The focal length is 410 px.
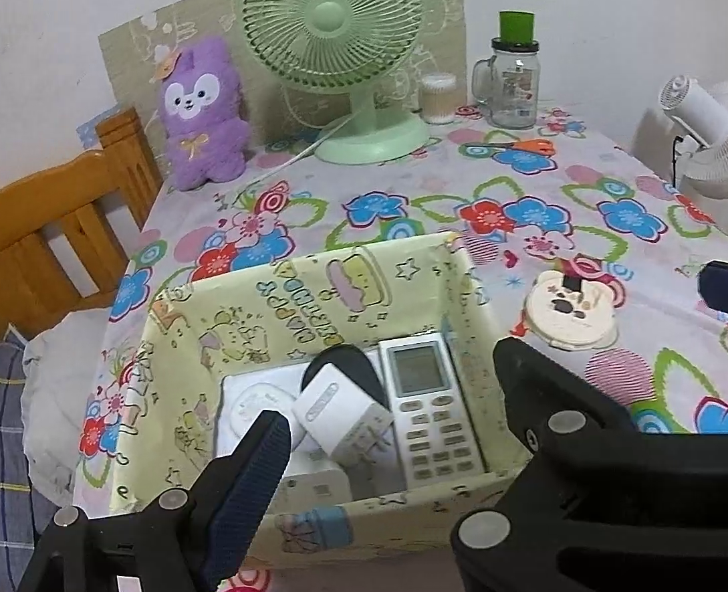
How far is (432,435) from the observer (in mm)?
221

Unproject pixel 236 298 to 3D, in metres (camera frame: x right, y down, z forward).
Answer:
(-0.078, 0.001, 0.244)

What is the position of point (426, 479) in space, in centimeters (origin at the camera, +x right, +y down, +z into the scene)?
(3.1, 9.8, 20.2)

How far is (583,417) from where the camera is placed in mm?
64

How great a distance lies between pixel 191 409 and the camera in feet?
0.779

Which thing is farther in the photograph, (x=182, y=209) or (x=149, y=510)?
(x=182, y=209)

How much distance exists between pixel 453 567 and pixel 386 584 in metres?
0.039

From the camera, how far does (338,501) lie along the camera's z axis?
179mm

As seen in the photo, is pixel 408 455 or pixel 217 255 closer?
pixel 408 455

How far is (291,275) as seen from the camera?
0.790 ft

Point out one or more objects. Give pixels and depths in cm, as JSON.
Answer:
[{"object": "white charger plug", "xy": [338, 412], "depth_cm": 21.6}, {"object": "white remote control", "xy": [428, 409], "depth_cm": 23.3}]

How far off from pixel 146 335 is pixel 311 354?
114mm

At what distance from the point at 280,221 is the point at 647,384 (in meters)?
0.401

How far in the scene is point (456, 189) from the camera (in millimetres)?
452

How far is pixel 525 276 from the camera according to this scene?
0.336 metres

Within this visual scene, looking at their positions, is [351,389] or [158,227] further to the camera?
[158,227]

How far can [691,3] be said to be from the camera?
1.651 ft

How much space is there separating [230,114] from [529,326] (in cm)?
49.2
